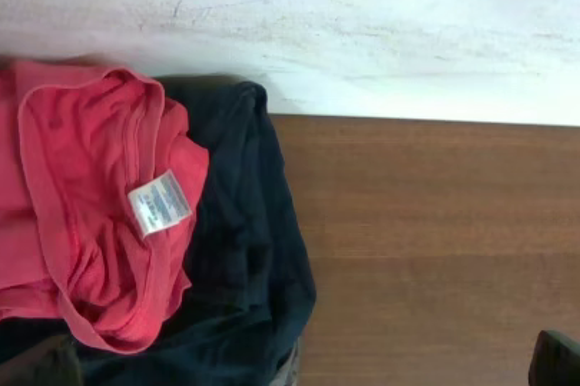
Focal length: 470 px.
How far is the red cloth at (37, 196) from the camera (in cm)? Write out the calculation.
Physical size ≈ 17.0 cm
Edge pixels: (30, 316), (46, 65)
Size in the image = √((46 - 30)² + (316 - 65)²) = 252 px
Depth = focal length × physical size / size in the image = 470 × 17.0 / 252 = 31.7 cm
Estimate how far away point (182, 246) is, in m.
0.324
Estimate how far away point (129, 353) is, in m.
0.294
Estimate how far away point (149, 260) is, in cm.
30.4
